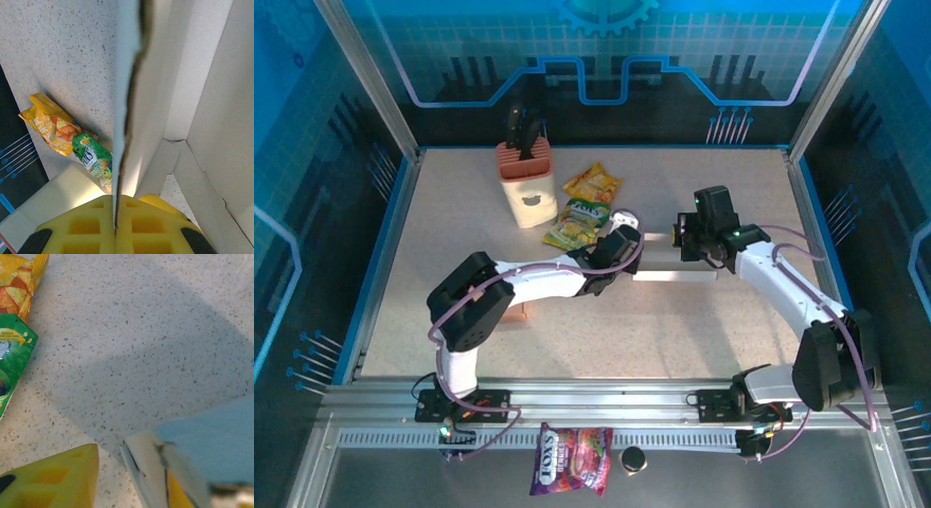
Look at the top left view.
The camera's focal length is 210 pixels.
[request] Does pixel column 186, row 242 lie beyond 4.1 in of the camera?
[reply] No
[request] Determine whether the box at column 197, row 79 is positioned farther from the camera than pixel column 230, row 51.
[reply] Yes
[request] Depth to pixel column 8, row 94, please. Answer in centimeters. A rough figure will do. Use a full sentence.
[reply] Pixel column 8, row 94 sits 48 cm from the camera.
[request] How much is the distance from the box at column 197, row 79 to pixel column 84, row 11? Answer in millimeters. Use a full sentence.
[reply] Taking depth into account, the box at column 197, row 79 and pixel column 84, row 11 are 140 mm apart.
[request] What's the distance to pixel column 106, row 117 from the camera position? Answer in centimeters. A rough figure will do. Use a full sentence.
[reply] Relative to the camera, pixel column 106, row 117 sits at a depth of 31 cm.
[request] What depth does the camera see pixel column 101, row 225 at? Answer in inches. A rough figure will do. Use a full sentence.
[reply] Along the camera's viewing axis, pixel column 101, row 225 is 3 in out.
